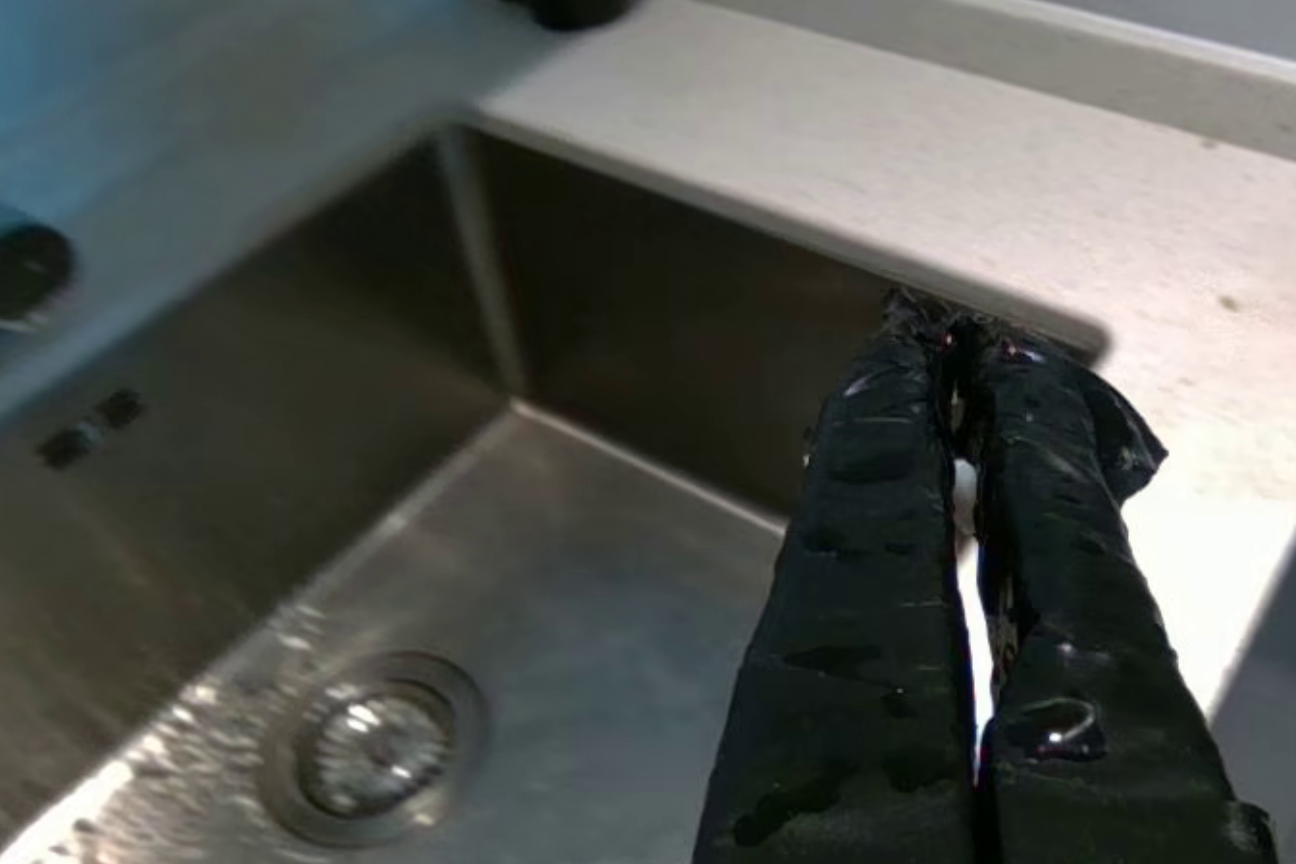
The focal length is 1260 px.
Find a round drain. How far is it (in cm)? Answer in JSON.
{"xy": [368, 753], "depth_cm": 66.2}
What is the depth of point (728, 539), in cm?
75.1
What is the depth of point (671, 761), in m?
0.653
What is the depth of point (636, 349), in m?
0.745
